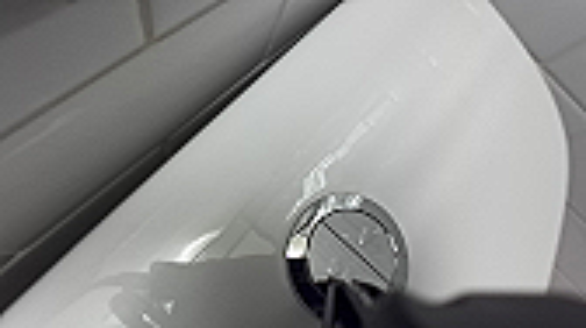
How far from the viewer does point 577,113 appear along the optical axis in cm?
28.5

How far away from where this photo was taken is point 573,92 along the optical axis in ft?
0.91

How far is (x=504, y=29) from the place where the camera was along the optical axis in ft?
0.79

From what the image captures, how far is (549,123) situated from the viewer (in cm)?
22.7

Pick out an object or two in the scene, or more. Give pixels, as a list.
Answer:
- flush button [350, 249]

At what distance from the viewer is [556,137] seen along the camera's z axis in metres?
0.22

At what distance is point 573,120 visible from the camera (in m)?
0.29

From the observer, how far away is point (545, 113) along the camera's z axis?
0.747 ft

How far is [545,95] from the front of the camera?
0.737ft
